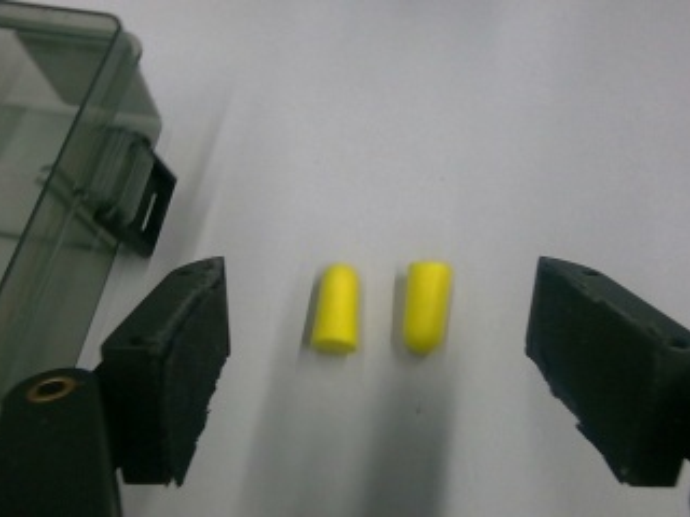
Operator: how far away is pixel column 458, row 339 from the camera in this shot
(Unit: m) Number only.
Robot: 0.140
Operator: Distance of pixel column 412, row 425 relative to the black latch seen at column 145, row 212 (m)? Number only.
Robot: 0.097
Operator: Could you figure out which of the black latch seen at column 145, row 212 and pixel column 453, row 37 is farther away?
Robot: pixel column 453, row 37
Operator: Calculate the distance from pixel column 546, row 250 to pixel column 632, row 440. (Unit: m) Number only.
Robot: 0.092
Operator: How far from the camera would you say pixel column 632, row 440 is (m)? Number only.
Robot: 0.068
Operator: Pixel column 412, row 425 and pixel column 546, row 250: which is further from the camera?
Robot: pixel column 546, row 250
